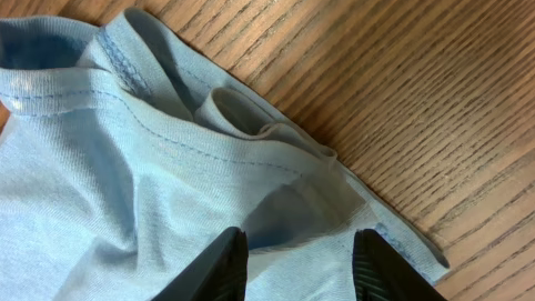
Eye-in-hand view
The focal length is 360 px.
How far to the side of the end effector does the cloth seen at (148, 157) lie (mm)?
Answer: Roughly 56 millimeters to the left for the cloth seen at (148, 157).
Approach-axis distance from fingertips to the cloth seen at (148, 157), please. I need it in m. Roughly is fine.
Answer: 0.04 meters or so.
